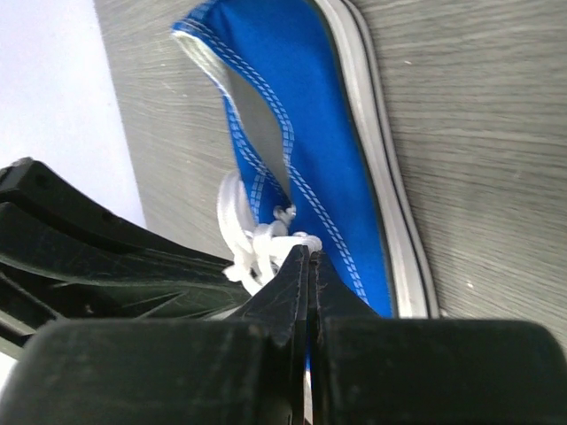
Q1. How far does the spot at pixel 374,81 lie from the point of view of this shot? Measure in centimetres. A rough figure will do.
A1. ~17 cm

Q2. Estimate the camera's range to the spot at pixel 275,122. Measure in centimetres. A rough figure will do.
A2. ~19 cm

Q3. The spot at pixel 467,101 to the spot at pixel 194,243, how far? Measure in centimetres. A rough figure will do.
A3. ~40 cm

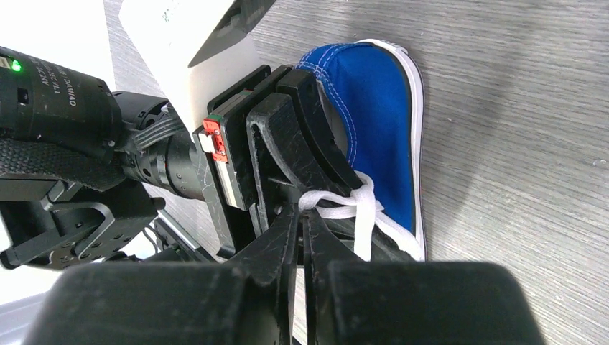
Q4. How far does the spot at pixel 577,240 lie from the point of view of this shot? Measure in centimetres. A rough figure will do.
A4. ~16 cm

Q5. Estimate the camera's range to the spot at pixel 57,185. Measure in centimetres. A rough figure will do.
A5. ~17 cm

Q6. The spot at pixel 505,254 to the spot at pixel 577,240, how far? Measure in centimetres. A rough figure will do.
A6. ~4 cm

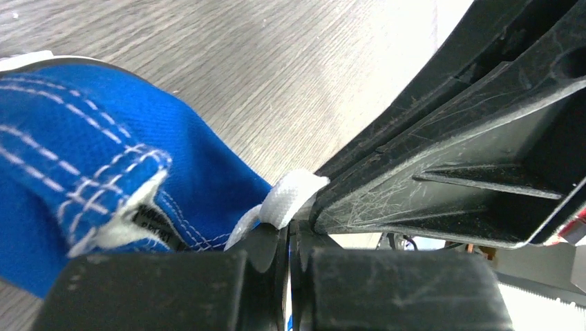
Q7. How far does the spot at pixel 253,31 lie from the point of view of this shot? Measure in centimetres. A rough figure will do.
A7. ~17 cm

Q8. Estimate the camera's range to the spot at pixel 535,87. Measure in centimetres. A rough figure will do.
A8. ~8 cm

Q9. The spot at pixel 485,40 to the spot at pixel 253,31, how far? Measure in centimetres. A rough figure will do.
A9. ~12 cm

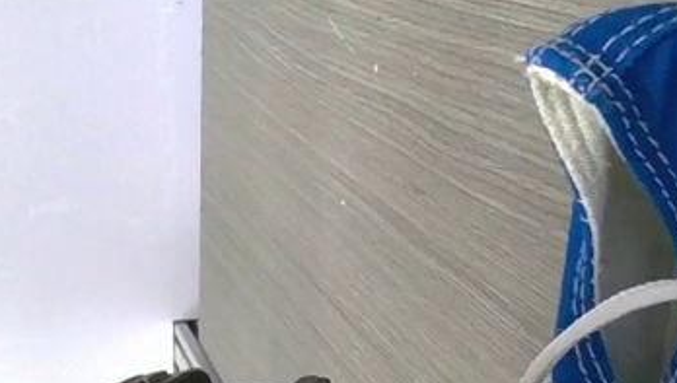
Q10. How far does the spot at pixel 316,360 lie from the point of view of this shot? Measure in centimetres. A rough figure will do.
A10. ~46 cm

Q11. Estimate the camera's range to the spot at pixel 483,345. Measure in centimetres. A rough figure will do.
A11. ~30 cm

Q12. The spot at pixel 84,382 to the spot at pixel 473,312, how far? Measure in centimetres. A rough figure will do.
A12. ~56 cm

